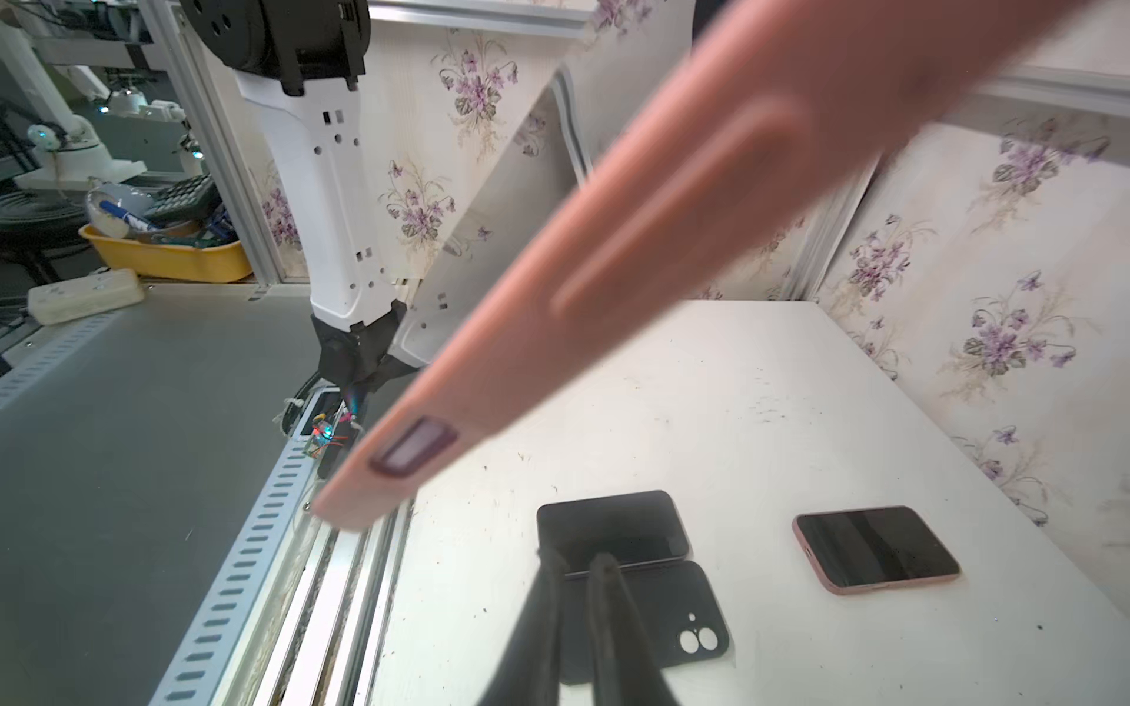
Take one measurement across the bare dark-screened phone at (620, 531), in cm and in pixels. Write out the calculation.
Real size ≈ 14.5 cm
Endpoints: (540, 543), (680, 523)
Size in the image = sqrt((680 - 540)^2 + (543 - 523)^2) = 141 px
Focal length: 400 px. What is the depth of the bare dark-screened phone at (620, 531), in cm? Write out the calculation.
Distance = focal length * real size / size in the image = 400 * 14.5 / 141 = 41.1 cm
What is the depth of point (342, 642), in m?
0.321
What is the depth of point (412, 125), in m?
0.611
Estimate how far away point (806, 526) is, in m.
0.421
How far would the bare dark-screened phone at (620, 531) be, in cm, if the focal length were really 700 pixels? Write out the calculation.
Distance = focal length * real size / size in the image = 700 * 14.5 / 141 = 72.0 cm
